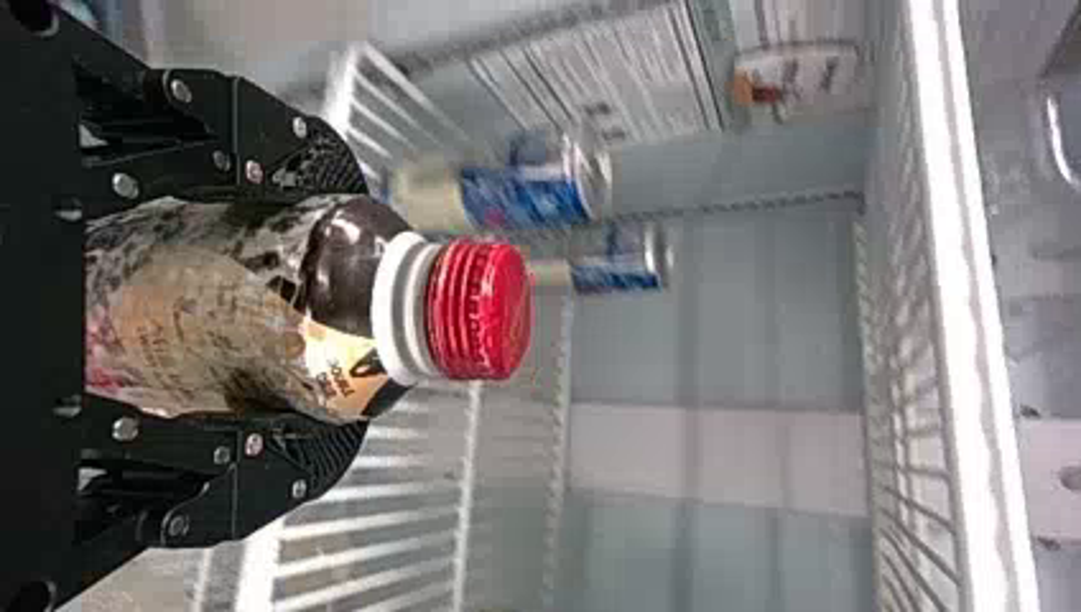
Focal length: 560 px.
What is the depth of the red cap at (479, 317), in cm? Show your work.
Actual size ~ 3.2 cm
Opposite edges: (479, 243), (479, 378)
Apparent size = 378 - 243 = 135 px
Distance from the camera = focal length * actual size / apparent size = 560 * 3.2 / 135 = 13.3 cm
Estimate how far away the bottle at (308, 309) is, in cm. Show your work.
Actual size ~ 5.2 cm
Opposite edges: (308, 202), (308, 411)
Apparent size = 411 - 202 = 209 px
Distance from the camera = focal length * actual size / apparent size = 560 * 5.2 / 209 = 13.9 cm
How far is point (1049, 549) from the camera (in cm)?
40.3
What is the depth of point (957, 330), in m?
0.16
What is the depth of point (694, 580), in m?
0.50
